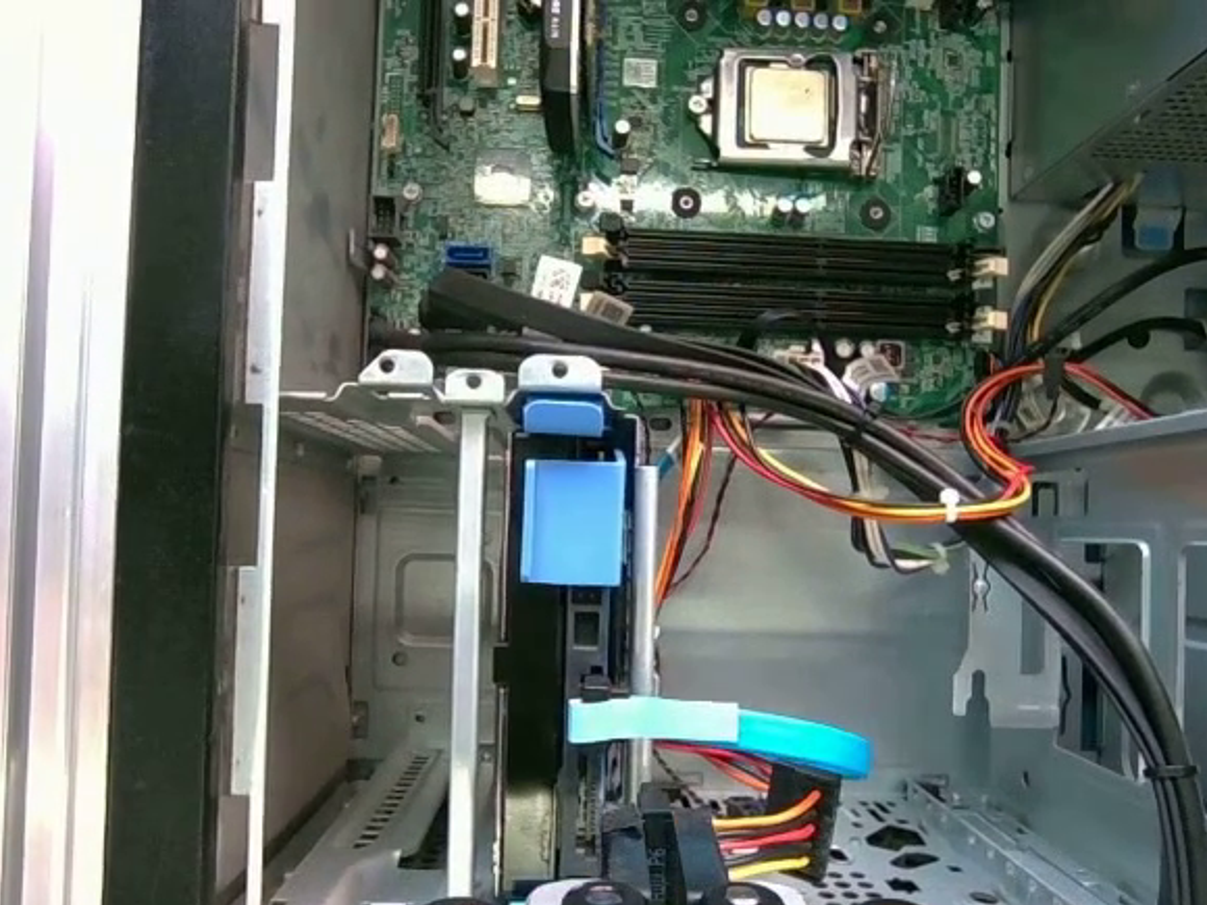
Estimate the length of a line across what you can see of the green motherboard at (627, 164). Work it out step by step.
Real size ≈ 24.6 cm
Edges: (373, 164), (997, 164)
Size in pixels = 997 - 373 = 624 px
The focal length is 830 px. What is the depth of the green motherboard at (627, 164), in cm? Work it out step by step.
Depth = focal length * real size / size in pixels = 830 * 24.6 / 624 = 32.7 cm
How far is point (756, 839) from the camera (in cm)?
18.0
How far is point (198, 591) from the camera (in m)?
0.15
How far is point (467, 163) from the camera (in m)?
0.32
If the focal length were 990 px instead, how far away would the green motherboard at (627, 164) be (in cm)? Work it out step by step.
Depth = focal length * real size / size in pixels = 990 * 24.6 / 624 = 39.0 cm
